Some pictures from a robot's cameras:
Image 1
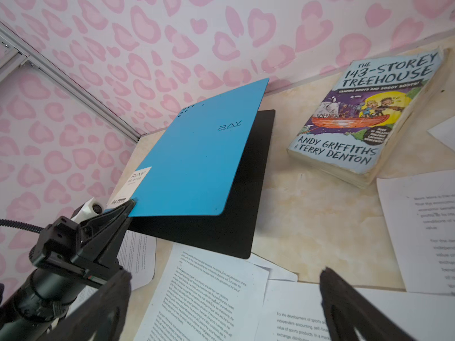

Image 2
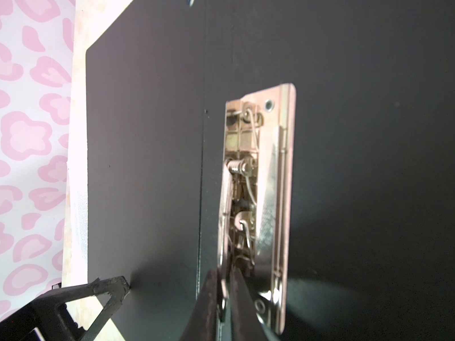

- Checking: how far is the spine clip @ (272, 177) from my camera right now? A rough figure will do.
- The spine clip @ (272, 177) sits about 0.08 m away.
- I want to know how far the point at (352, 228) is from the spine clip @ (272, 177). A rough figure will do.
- I get 0.03 m.
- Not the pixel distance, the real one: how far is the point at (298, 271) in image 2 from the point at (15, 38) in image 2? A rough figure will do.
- Roughly 0.55 m.
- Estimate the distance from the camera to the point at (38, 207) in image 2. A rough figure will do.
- 0.42 m from the camera.
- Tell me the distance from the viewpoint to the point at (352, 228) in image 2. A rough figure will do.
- 0.07 m or so.
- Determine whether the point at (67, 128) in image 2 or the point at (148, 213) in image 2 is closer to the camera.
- The point at (148, 213) in image 2 is nearer.
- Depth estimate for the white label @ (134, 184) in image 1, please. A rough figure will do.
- About 0.32 m from the camera.
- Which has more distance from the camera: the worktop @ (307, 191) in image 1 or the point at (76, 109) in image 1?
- The point at (76, 109) in image 1 sits farther back.
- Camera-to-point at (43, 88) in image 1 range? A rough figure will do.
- 0.60 m.
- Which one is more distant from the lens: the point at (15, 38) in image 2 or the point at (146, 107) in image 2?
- The point at (15, 38) in image 2, it's more distant.
